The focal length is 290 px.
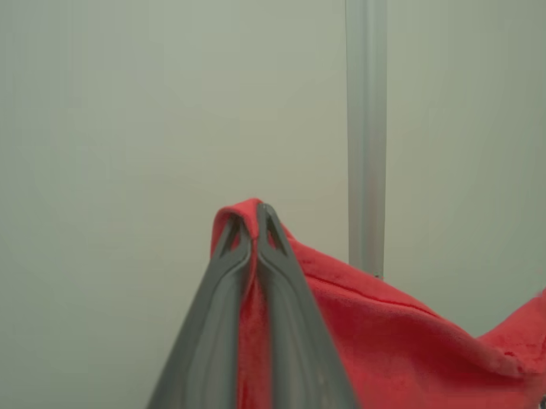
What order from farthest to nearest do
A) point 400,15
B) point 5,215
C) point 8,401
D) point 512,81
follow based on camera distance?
1. point 512,81
2. point 400,15
3. point 8,401
4. point 5,215

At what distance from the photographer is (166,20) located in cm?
32.7

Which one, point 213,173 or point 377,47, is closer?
point 213,173

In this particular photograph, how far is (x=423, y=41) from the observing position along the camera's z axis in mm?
466

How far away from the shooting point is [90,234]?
339mm

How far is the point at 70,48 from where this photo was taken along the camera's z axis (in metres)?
0.296

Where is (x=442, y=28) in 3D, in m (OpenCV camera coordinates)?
(0.267, -0.279, 0.473)

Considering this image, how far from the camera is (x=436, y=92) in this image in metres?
0.492

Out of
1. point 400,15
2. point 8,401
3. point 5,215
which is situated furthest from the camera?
point 400,15

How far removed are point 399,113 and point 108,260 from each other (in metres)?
0.479

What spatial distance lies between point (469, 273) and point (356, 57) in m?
0.456

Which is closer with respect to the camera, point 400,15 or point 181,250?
point 181,250

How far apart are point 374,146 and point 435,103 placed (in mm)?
132

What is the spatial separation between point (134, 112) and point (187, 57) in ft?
0.310

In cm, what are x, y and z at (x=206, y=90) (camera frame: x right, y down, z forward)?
(-8.5, -14.7, 36.0)

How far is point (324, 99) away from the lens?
42.2cm

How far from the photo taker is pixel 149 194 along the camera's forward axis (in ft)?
1.174

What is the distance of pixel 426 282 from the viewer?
556 mm

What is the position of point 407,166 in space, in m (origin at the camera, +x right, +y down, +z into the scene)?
(0.218, -0.062, 0.499)

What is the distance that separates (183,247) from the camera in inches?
15.22

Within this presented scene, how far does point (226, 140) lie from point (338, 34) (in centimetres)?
21.9

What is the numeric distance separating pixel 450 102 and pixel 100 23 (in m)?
0.530
